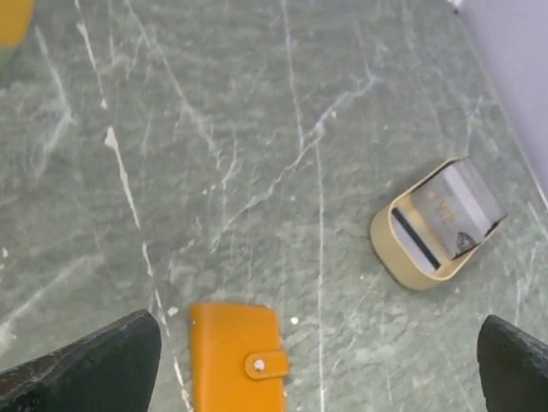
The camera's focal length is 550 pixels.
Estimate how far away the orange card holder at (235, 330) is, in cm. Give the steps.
Real size ≈ 8.0 cm
Edge pixels: (191, 370), (289, 366)
Size in pixels = √((289 - 191)² + (370 - 366)²) = 98 px
Depth = focal length · real size / size in pixels = 550 · 8.0 / 98 = 44.9 cm
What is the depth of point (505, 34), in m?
0.896
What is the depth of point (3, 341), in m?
0.376
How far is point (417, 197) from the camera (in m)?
0.644
